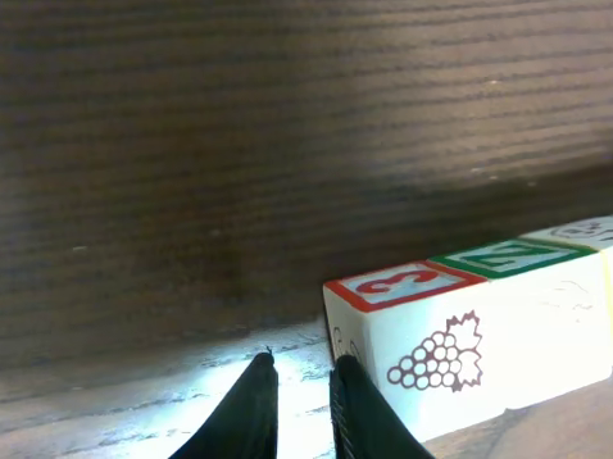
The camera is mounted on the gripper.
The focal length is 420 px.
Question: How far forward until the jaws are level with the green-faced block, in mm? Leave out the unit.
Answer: 18

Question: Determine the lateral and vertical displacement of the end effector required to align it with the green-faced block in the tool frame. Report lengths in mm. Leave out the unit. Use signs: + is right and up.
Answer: [50, 20]

